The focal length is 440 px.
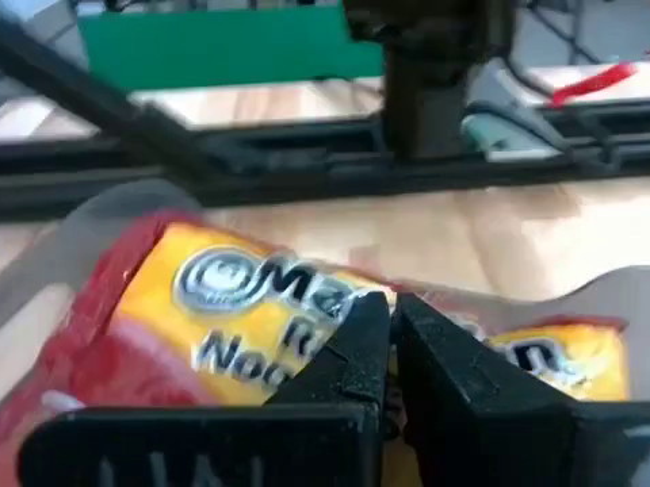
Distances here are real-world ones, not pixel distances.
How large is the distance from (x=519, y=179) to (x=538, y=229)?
3.3cm

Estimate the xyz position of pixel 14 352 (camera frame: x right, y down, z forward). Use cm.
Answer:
(-11.2, 4.0, 16.9)

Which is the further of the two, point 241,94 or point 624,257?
point 241,94

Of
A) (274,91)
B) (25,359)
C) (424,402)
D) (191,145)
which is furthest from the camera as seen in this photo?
(274,91)

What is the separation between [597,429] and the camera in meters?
0.034

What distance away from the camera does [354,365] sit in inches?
2.74

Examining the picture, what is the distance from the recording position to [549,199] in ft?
0.697

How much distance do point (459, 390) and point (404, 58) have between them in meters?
0.190

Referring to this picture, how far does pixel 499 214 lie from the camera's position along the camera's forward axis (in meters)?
0.206

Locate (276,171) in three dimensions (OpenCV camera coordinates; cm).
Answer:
(-2.2, -3.4, 21.3)

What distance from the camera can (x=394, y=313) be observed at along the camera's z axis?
0.314ft

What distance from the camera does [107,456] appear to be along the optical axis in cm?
3.7

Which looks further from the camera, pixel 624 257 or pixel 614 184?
pixel 614 184

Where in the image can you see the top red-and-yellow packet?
(318, 318)

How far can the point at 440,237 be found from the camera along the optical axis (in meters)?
0.198

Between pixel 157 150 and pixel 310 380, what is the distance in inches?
6.26

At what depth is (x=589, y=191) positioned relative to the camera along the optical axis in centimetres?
21.5

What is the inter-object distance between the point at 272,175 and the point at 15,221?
12.8 cm
